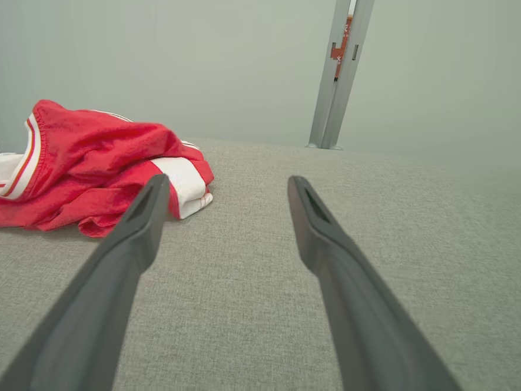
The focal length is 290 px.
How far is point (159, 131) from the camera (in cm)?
30.6
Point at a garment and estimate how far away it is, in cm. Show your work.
Pixel: (78, 167)
Edges: (87, 235), (96, 111)
Apparent span = sqrt((96 - 87)**2 + (235 - 111)**2) = 124 px
Physical span ~ 13.0 cm
Depth = focal length * physical span / apparent span = 290 * 13.0 / 124 = 30.4 cm
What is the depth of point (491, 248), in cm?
27.3
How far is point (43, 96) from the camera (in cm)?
80.5
